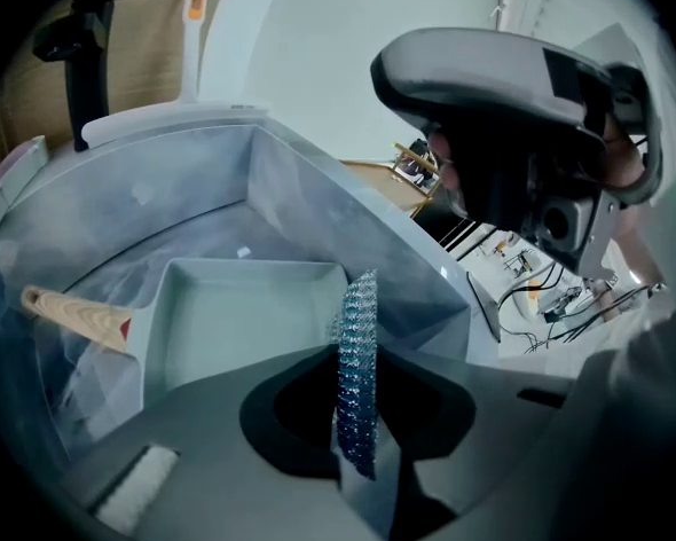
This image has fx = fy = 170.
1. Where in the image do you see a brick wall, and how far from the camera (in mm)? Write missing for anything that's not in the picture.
missing
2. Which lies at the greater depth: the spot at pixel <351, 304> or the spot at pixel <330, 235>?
the spot at pixel <330, 235>
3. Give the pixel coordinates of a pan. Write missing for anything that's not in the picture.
<245, 314>
